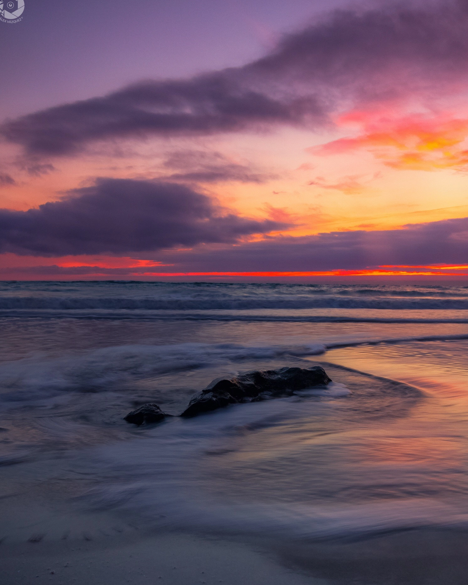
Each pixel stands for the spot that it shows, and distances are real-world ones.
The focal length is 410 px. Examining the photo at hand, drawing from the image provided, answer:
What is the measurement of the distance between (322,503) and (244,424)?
1270 mm

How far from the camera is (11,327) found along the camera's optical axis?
9669 mm

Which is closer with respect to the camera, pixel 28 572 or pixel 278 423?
pixel 28 572

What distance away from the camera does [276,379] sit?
4.04 metres

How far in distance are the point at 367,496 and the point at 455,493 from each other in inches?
16.3

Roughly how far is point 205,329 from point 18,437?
21.8 feet

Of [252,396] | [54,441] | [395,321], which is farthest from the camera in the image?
[395,321]

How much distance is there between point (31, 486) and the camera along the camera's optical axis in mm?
2046

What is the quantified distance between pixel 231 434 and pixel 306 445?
55 cm

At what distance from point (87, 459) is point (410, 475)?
1.80 meters

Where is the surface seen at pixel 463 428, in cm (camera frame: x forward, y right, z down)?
(281, 160, 95)

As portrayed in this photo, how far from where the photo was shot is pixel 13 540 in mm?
1563

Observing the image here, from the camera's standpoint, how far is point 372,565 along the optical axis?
1.40 m

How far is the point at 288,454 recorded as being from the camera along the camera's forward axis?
96.0 inches

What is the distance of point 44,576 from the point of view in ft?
4.45

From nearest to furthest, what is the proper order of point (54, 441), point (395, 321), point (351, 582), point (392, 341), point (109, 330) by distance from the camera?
point (351, 582)
point (54, 441)
point (392, 341)
point (109, 330)
point (395, 321)

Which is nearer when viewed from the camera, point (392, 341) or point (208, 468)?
point (208, 468)

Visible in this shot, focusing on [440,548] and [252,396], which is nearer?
[440,548]

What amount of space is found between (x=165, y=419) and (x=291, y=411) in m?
1.04

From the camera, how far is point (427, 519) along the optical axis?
65.8 inches

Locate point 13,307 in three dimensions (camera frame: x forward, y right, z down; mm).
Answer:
(15676, -8437, 612)

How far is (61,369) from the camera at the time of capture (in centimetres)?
501

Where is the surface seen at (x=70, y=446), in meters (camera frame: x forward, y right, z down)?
(2.64, -1.05, 1.00)
